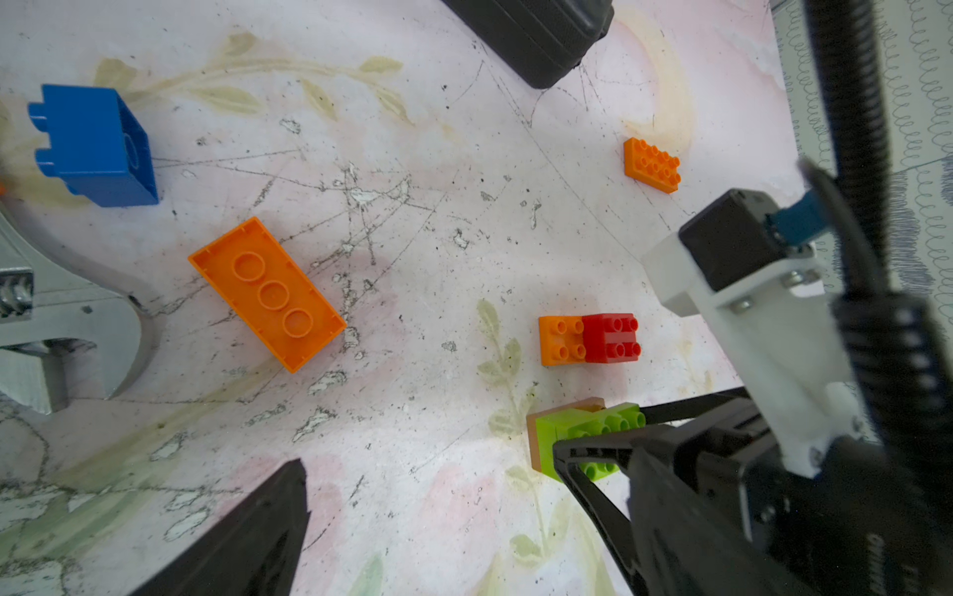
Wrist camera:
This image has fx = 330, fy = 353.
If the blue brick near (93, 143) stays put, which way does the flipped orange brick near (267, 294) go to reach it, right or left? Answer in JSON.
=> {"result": "left"}
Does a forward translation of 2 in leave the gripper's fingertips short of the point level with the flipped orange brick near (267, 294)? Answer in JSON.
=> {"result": true}
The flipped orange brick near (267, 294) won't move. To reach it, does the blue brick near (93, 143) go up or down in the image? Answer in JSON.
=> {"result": "down"}
